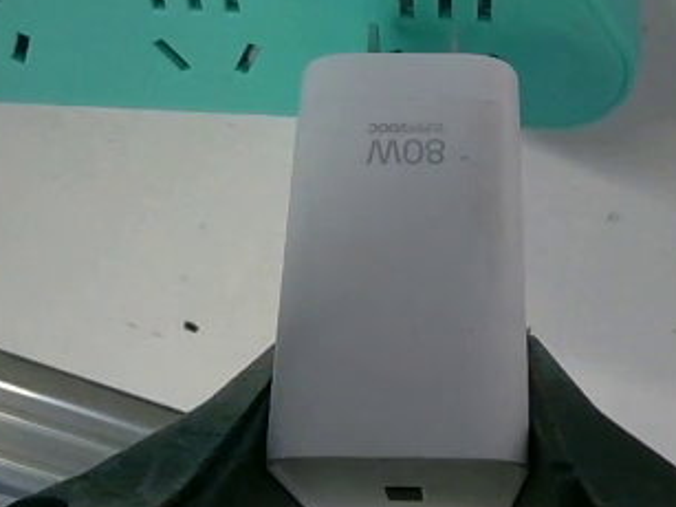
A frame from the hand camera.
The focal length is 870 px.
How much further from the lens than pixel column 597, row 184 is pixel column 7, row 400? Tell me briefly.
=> Around 3.9 inches, I think.
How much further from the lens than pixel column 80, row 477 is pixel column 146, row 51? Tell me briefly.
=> Around 2.7 inches, I think.
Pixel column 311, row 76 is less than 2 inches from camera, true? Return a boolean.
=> false
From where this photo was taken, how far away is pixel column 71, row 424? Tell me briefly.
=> I'd say 11.9 inches.
